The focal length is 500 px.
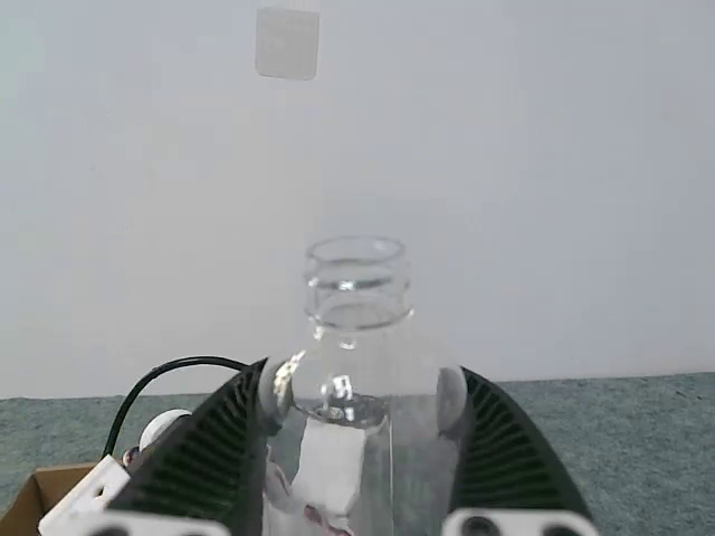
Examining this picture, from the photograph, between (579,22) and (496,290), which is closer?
(579,22)

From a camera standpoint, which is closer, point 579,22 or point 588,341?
point 579,22

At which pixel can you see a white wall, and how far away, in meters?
[503,168], 0.533 meters

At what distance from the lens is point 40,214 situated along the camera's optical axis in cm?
51.6

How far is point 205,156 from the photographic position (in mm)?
506

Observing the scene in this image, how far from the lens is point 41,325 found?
1.831 feet

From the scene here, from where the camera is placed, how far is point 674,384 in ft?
1.998

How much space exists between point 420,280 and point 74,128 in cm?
38.2

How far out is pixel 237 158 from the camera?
50.8 centimetres

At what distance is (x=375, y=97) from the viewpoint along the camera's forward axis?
0.499 meters

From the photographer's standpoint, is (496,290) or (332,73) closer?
(332,73)

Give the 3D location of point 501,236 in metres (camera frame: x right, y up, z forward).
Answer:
(0.148, 0.036, 0.558)

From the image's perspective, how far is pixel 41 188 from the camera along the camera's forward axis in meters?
0.506

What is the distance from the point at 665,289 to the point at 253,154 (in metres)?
0.495

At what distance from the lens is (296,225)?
1.757 ft

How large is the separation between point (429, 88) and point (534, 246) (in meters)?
0.208

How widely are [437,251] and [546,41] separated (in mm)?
235

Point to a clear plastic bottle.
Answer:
(352, 367)

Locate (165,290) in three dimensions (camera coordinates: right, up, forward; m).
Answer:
(-0.221, -0.024, 0.552)
